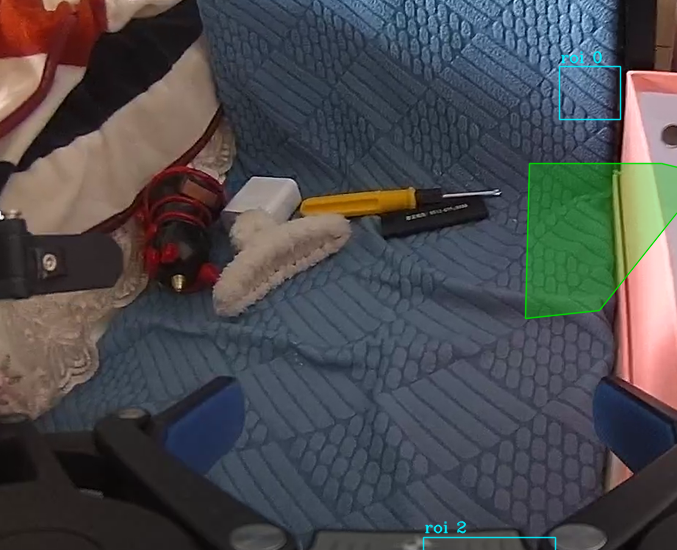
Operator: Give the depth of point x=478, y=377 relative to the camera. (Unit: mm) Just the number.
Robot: 314
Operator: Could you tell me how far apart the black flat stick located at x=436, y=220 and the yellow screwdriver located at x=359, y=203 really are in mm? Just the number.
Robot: 65
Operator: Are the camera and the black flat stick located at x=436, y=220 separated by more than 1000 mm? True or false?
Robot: False
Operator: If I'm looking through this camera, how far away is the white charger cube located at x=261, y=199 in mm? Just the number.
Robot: 459
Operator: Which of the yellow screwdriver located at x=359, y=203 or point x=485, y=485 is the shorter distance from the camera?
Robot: point x=485, y=485
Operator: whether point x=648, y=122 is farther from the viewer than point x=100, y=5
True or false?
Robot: False
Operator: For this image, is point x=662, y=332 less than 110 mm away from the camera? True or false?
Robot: False
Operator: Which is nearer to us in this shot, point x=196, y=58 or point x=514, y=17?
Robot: point x=514, y=17
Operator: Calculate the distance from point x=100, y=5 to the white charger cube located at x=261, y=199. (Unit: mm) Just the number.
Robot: 233
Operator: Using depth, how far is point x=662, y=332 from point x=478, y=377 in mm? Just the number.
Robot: 137
